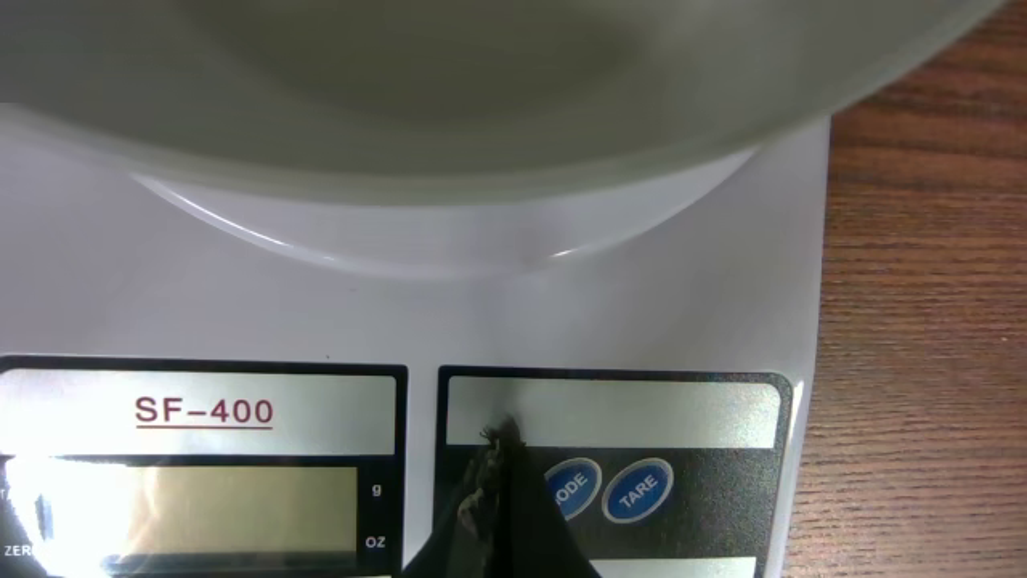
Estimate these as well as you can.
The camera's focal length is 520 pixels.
**Question:** Dragging the scale near 254,392 to the left in the image: toward the centre or away from the centre?
(A) away from the centre
(B) toward the centre
**Answer:** (A)

**Question:** Which vertical edge of the picture, right or left, is nearest to the scale near 254,392?
(A) right
(B) left
**Answer:** (B)

